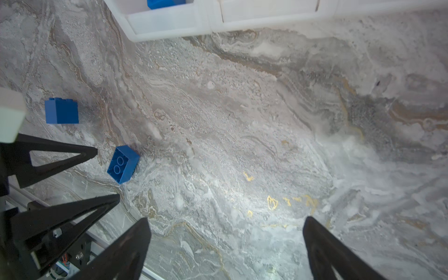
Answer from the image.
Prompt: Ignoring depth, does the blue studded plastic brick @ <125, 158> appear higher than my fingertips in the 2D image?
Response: Yes.

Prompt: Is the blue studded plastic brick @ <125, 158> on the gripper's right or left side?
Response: Left!

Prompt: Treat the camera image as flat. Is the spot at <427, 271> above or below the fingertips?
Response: In the camera image, the spot at <427, 271> is below the fingertips.

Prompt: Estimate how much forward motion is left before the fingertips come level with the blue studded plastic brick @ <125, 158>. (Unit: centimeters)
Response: Still 14.8 centimeters.

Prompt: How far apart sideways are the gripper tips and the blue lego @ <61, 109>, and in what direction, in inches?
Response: 11.3 inches left, more or less.

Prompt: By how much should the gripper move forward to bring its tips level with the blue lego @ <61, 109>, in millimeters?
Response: Something like 210 millimeters.

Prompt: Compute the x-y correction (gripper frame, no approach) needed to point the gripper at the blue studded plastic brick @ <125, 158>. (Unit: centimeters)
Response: You'd move 15.7 centimeters left and 5.3 centimeters down.

